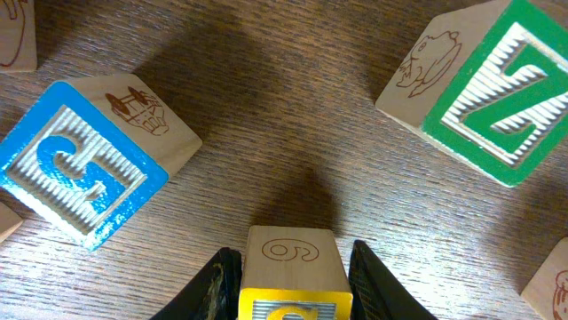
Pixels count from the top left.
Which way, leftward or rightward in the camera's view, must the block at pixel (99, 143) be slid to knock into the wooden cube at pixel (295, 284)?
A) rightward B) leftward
A) rightward
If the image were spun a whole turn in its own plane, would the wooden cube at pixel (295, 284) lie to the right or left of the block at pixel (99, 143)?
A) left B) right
B) right
